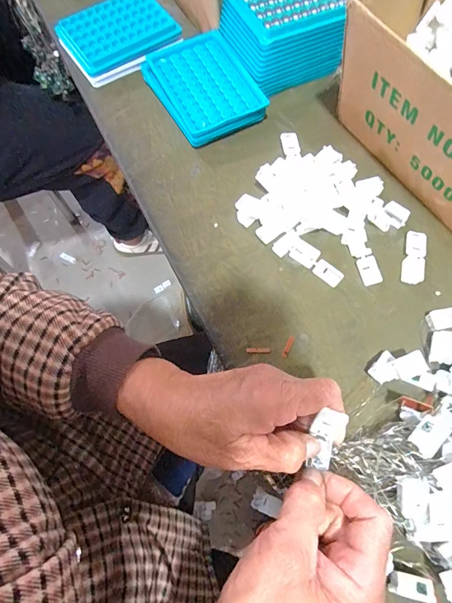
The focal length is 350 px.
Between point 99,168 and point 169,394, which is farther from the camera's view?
point 99,168

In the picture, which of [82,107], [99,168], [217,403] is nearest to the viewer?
[217,403]

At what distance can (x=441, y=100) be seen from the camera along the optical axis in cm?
27.0

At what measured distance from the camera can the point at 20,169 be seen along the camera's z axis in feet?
2.075

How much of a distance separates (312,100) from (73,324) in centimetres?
38.5

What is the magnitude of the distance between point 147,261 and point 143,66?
2.447ft

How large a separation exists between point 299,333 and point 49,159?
1.913 ft

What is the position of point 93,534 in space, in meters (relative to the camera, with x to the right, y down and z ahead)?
(-0.105, 0.184, 0.279)

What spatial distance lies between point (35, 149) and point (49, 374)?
0.554m

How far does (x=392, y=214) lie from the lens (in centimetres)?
37.3

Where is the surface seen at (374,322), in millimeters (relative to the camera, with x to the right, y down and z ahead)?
(138, 19, 340)

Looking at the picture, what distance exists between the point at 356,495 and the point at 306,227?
0.775ft

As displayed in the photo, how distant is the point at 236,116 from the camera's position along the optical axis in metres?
0.383

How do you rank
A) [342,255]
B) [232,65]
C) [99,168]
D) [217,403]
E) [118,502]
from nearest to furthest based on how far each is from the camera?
[217,403] → [118,502] → [342,255] → [232,65] → [99,168]

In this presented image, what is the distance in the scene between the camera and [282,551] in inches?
7.85

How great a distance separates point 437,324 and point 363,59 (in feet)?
0.801

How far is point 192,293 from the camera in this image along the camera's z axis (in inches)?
13.50

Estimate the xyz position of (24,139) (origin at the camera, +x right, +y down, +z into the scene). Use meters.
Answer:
(-0.366, -0.293, 0.621)

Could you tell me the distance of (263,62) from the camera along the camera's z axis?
0.386 meters

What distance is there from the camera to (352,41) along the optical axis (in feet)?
1.021

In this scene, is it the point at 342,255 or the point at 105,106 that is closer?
the point at 342,255

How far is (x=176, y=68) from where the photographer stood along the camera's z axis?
409 millimetres

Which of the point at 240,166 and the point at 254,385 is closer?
the point at 254,385
